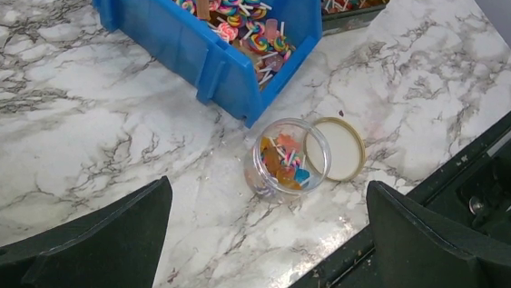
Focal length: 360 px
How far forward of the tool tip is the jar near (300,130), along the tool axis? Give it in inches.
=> around 8.9 inches
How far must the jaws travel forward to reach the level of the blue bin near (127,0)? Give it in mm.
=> around 253 millimeters
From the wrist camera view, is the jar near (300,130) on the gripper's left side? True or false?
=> false
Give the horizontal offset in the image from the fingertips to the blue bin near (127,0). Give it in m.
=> 0.149 meters to the left
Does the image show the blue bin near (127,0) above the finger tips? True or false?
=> true
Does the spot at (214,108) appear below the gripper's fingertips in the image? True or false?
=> false
